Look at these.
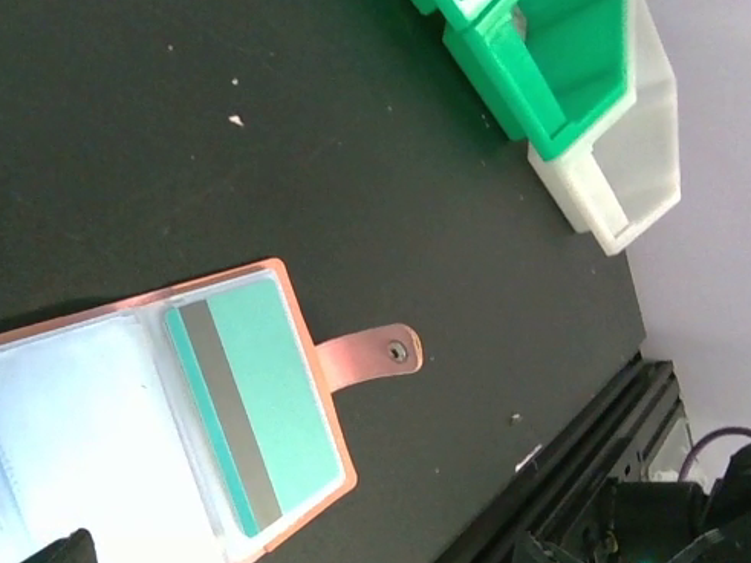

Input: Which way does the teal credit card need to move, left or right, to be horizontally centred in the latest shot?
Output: right
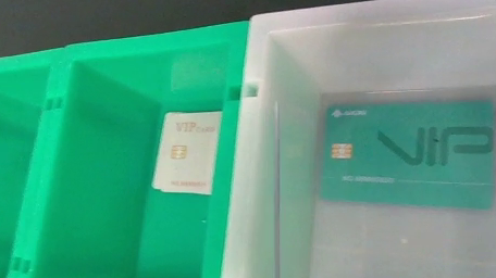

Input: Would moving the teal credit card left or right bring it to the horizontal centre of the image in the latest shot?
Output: left
